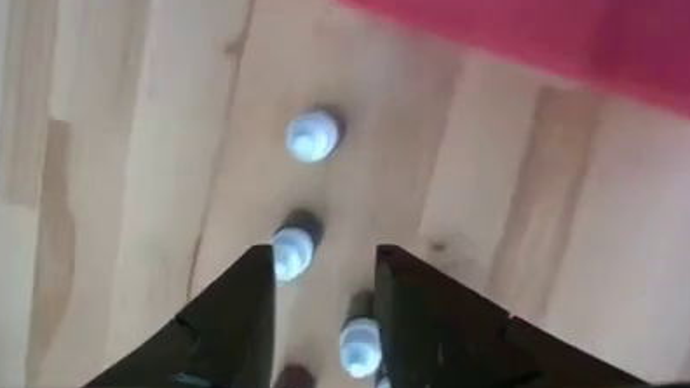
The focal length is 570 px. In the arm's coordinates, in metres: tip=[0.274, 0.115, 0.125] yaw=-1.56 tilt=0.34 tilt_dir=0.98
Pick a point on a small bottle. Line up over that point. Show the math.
Small bottle: pixel (312, 129)
Spot straight below the gripper: (397, 173)
Offset right in the picture ~ -0.026 m
Offset up in the picture ~ 0.020 m
Picture right, in the arm's axes = (cos(yaw), sin(yaw)) = (cos(-1.56), sin(-1.56)) = (0.011, -1.000)
Picture up, in the arm's axes = (-sin(yaw), cos(yaw)) = (1.000, 0.011)
Move = offset right * picture right + offset up * picture up = -0.026 * (0.011, -1.000) + 0.020 * (1.000, 0.011) = (0.020, 0.026) m
Target = tip + move = (0.274, 0.115) + (0.020, 0.026) = (0.294, 0.141) m
Length of the move = sqrt(0.020**2 + 0.026**2) = 0.033 m
Lined up to begin with (within 0.02 m)? 0.033 >= 0.02, so no
